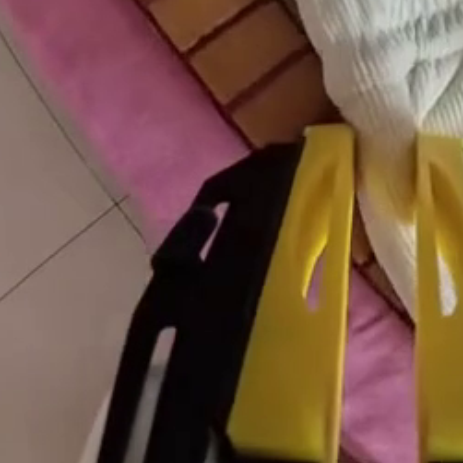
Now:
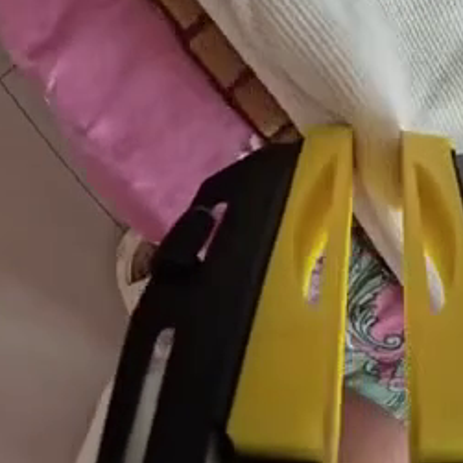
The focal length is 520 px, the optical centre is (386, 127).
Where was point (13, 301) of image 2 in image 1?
hidden
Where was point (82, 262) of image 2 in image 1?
hidden
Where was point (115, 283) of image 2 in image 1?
hidden
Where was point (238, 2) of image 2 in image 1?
out of view
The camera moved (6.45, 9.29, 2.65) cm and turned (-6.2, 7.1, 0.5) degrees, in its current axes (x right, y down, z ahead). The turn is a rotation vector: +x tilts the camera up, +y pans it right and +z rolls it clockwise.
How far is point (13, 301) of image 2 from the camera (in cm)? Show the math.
Same point in image 1: hidden, so can't triangulate
Depth by eye ~ 51.5 cm
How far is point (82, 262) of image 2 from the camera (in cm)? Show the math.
Same point in image 1: hidden, so can't triangulate
Depth by eye ~ 56.3 cm
